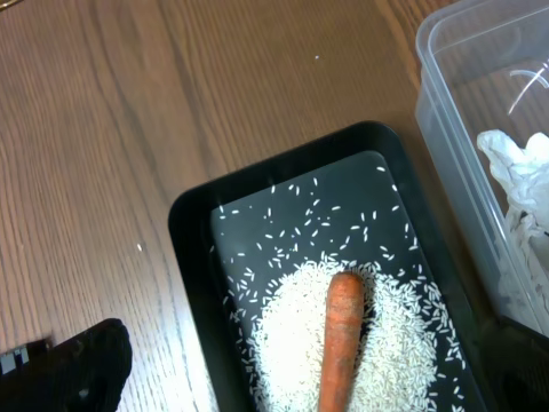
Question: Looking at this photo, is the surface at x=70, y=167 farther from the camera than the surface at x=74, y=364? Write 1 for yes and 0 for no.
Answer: 1

